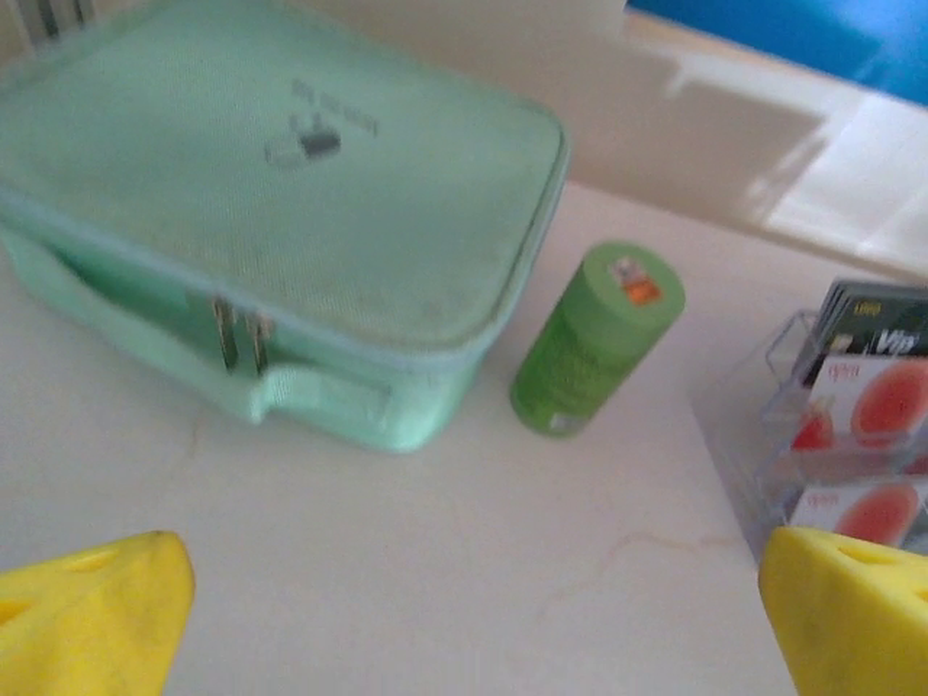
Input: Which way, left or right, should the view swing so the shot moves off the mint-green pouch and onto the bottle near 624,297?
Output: right
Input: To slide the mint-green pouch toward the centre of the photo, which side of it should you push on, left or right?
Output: left
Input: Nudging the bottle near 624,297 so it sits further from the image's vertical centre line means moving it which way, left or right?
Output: right
